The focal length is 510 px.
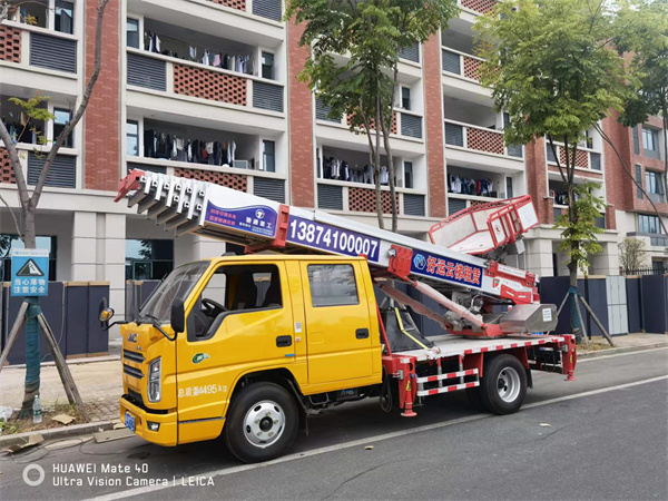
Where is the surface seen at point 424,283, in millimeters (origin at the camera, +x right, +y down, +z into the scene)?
(1384, 501, 7770)

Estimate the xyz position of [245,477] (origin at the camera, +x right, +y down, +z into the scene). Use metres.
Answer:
(-0.86, 2.20, 4.96)

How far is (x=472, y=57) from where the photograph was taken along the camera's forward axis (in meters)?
20.7

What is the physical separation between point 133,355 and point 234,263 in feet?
4.79

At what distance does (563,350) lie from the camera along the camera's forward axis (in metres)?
7.96

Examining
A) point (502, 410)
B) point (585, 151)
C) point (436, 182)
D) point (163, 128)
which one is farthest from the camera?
point (585, 151)

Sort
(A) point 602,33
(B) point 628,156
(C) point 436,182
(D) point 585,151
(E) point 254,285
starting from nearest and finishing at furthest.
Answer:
(E) point 254,285 < (A) point 602,33 < (C) point 436,182 < (D) point 585,151 < (B) point 628,156

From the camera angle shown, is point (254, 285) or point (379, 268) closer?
point (254, 285)

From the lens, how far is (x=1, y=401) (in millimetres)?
8164

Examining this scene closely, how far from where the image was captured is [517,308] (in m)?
8.23

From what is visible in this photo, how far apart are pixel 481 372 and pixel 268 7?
1392 cm

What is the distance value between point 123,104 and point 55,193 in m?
3.04

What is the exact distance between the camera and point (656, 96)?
16.0 m

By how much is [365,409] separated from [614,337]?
12.1 metres

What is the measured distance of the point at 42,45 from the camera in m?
12.9

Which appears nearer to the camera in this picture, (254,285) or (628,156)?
(254,285)

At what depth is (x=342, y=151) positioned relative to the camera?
19172 millimetres

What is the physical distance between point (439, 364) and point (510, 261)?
15493 mm

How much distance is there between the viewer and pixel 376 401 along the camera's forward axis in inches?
322

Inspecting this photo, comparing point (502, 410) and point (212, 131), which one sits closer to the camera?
point (502, 410)

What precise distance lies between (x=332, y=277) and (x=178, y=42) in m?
13.7

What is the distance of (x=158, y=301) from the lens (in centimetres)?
567

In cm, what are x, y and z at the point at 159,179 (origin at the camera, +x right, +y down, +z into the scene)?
(-192, -78, 561)
